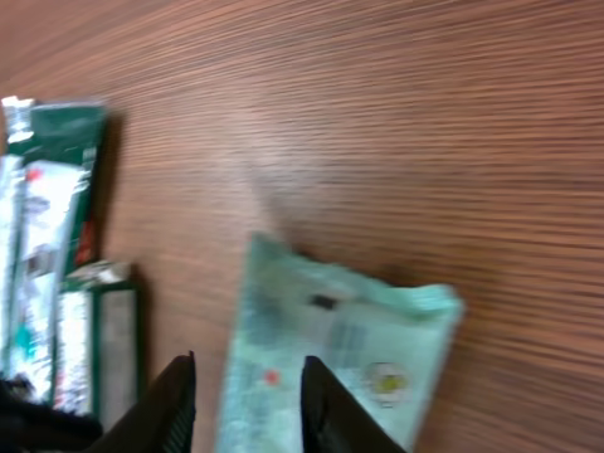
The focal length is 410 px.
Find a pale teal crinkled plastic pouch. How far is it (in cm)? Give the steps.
Pixel: (317, 310)
Edges: (231, 342), (436, 379)
Size in pixels = sqrt((436 - 231)**2 + (379 - 342)**2) = 208 px
Real size ~ 7.0 cm
Distance from the camera = focal length * real size / size in pixels = 410 * 7.0 / 208 = 13.8 cm
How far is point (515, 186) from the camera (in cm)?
12.5
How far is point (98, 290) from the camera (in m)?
0.21
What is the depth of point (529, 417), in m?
0.12
